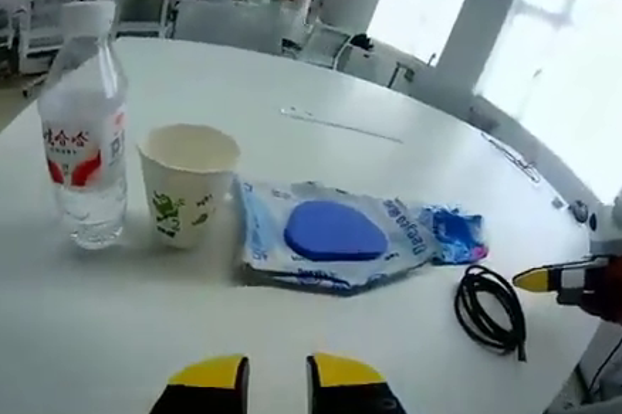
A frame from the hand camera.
Suppose something hits the wipes packet at 320,231 on the side opposite the paper cup. Does the wipes packet at 320,231 move right or left in the image?
left
If a spotlight crossed the photo starting at the right edge, would it light the paper cup after or before lighting the centre?
after
Would it be wrong to call the paper cup the larger one compared with the wipes packet at 320,231?
yes
Would the paper cup take up more of the picture if it were relocated to the wipes packet at 320,231's position?
no
Is it correct to say that the paper cup sits nearer to the camera than the wipes packet at 320,231?
yes
